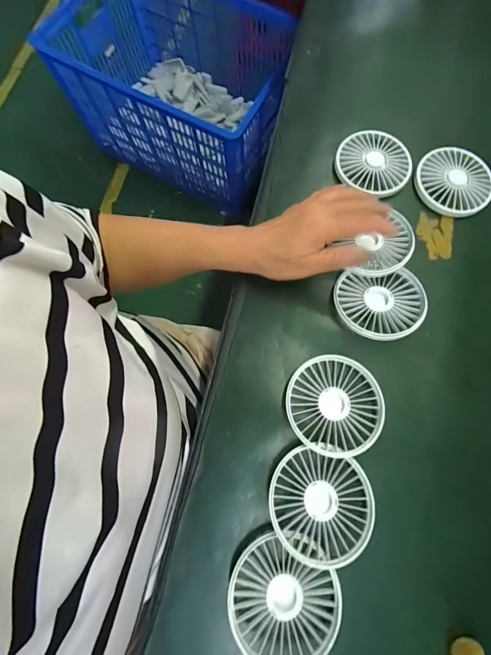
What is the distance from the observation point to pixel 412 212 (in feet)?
1.13

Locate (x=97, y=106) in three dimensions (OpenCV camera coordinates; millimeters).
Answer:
(-457, -692, 941)

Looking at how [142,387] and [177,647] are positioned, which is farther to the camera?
[177,647]

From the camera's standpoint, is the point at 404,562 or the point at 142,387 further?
the point at 404,562

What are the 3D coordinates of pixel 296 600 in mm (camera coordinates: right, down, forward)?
(42, 219, 276)

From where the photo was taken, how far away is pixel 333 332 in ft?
1.09

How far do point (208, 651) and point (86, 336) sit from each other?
0.906 feet

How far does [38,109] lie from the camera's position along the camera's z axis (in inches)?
47.07

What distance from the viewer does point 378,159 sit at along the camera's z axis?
0.35m

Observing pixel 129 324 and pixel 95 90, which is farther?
pixel 95 90

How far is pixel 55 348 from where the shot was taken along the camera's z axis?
7.42 inches

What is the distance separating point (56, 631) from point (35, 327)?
16.0 cm

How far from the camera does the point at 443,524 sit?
0.997 feet

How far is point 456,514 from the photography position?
300 mm

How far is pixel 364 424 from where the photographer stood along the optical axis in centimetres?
29.5

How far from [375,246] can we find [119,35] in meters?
1.26

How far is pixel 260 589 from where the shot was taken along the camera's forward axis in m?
0.28

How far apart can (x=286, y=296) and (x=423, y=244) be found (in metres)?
0.17

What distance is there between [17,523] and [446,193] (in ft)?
1.47

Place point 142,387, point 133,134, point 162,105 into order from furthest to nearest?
point 133,134, point 162,105, point 142,387

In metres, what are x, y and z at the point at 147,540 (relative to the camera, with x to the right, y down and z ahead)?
(-0.069, 0.150, 0.245)

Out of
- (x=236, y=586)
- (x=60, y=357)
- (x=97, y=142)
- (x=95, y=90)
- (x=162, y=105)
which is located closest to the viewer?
(x=60, y=357)

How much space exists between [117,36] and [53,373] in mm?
1333
